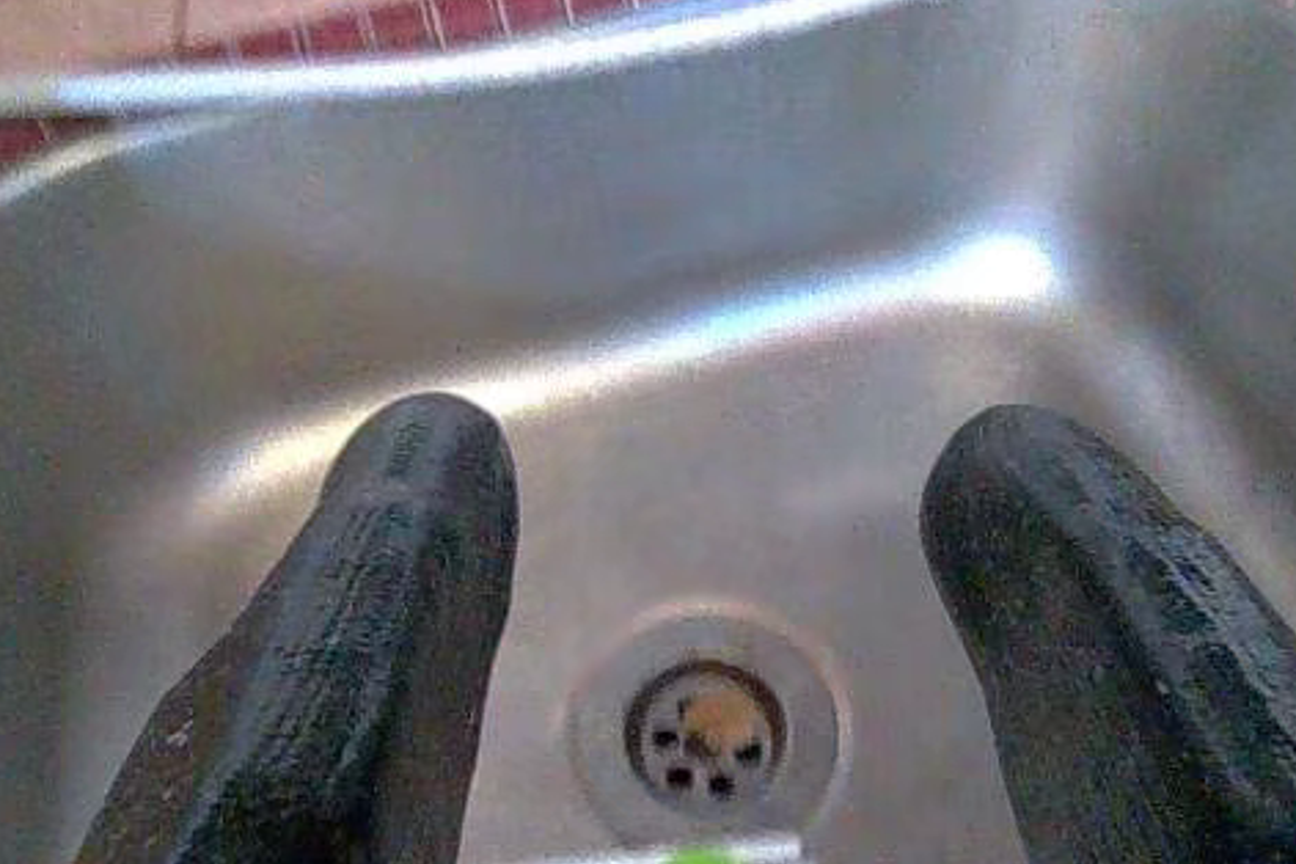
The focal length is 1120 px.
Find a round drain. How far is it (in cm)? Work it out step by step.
Location: (703, 725)
Edges: (570, 732), (833, 711)
Size in the image = sqrt((833 - 570)^2 + (732 - 711)^2) = 264 px
Physical size ≈ 8.3 cm
Depth = focal length * physical size / size in the image = 1120 * 8.3 / 264 = 35.2 cm
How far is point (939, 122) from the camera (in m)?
0.359
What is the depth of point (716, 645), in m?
0.361
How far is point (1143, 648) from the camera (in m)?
0.068
